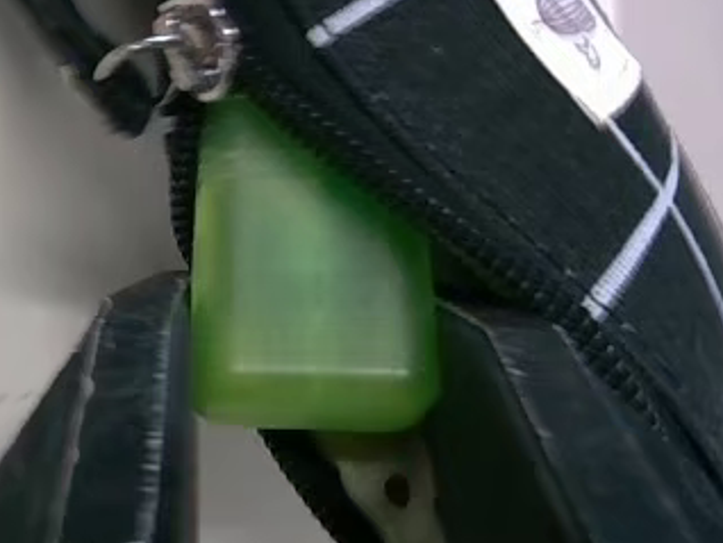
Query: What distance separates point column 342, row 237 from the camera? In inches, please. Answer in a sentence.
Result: The distance from the camera to point column 342, row 237 comes out to 3.8 inches.
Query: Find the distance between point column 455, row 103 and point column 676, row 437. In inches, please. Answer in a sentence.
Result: The estimated distance from point column 676, row 437 to point column 455, row 103 is 1.6 inches.
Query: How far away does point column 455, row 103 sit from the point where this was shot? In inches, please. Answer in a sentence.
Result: Seen from the camera, point column 455, row 103 lies at a depth of 3.9 inches.
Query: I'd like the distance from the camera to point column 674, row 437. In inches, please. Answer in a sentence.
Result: The range from the camera to point column 674, row 437 is 3.7 inches.
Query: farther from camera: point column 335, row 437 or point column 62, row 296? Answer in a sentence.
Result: From the camera's viewpoint, the farther of point column 335, row 437 and point column 62, row 296 is point column 62, row 296.
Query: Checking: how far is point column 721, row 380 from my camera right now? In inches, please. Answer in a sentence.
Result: Relative to the camera, point column 721, row 380 sits at a depth of 4.2 inches.
